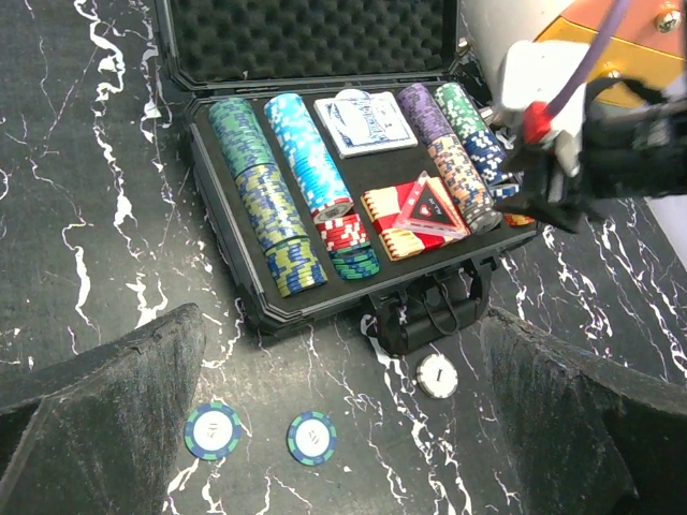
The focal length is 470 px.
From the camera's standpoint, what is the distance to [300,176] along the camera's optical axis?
0.393 metres

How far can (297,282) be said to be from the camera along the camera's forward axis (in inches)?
13.45

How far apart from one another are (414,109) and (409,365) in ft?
0.849

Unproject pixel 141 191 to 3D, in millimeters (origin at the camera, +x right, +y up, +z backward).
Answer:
(-172, 56, -395)

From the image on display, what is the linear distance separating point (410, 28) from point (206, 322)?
39.5 cm

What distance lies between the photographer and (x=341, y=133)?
1.408 feet

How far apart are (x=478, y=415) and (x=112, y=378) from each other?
396 millimetres

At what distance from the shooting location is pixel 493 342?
0.452 feet

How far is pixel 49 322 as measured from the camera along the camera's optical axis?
12.86 inches

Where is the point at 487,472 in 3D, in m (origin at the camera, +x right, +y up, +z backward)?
(0.128, -0.191, -0.406)

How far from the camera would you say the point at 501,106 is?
0.265 m

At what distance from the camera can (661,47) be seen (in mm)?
499

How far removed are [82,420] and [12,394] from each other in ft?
0.039

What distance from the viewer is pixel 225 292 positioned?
385 mm

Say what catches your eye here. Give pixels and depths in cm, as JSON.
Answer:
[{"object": "case handle", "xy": [428, 315], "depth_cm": 42.3}, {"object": "blue card deck", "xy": [366, 120], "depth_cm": 44.6}, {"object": "white round button", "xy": [435, 376], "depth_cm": 41.9}, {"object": "red triangle", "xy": [430, 205], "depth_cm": 41.7}]

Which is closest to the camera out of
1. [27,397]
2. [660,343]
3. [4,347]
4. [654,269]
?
[27,397]

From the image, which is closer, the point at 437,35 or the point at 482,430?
the point at 482,430

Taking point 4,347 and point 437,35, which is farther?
point 437,35
